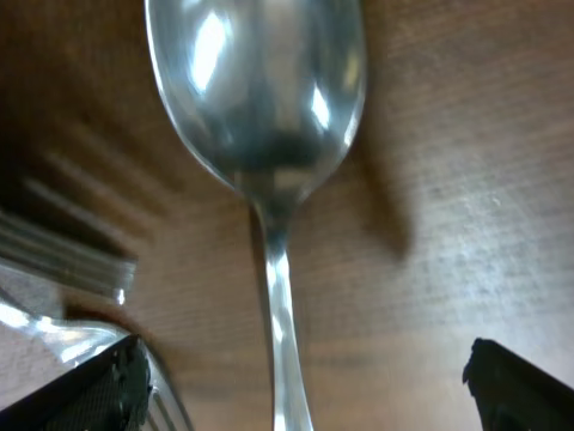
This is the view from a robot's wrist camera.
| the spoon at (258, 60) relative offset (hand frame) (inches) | left by 0; up by 3; forward by 1 |
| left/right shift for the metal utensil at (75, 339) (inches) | left by 3 |
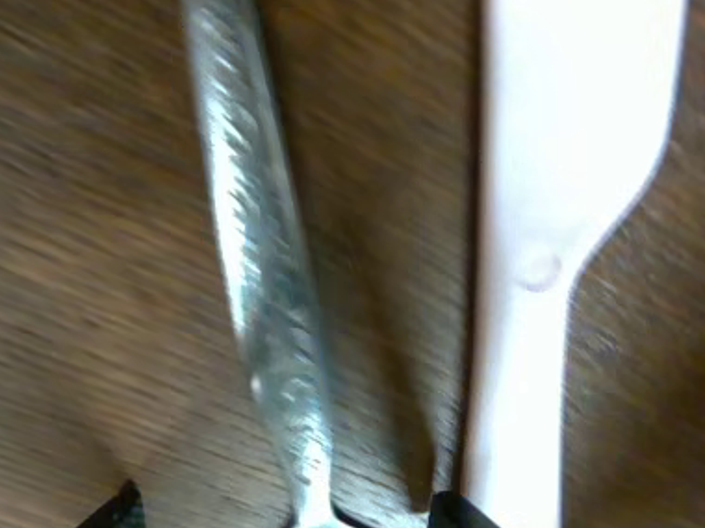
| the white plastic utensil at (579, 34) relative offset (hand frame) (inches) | right by 1; up by 3; forward by 0 |
